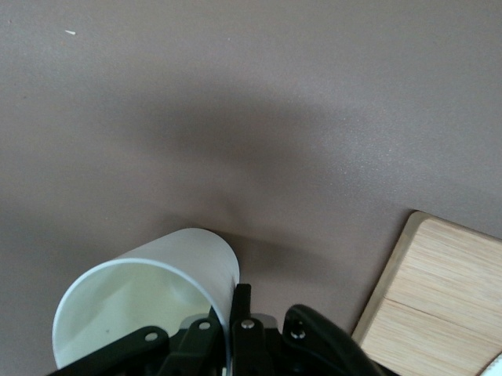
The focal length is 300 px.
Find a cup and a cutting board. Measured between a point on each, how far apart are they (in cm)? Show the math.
Cup: at (168, 281), depth ~ 19.5 cm
Cutting board: at (431, 320), depth ~ 17.1 cm
Difference in the image plane ~ 15.7 cm
Depth difference = 19.5 - 17.1 = 2.4 cm
Straight-line distance = sqrt(difference in the image plane**2 + depth difference**2) = sqrt(15.7**2 + 2.4**2) = 15.9 cm
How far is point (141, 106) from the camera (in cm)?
18.2
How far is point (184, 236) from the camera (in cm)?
16.9
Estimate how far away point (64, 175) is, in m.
0.195
